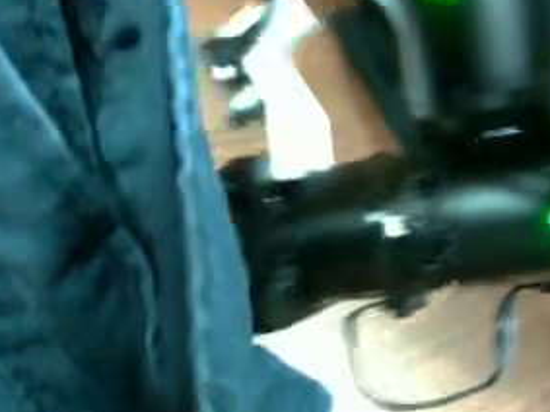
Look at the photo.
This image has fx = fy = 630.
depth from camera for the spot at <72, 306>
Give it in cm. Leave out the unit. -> 20.5
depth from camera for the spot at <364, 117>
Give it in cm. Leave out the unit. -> 49.0
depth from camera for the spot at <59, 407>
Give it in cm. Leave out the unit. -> 19.3
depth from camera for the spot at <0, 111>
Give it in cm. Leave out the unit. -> 21.0
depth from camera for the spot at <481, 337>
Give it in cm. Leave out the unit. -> 44.0
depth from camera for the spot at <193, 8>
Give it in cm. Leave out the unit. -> 43.7
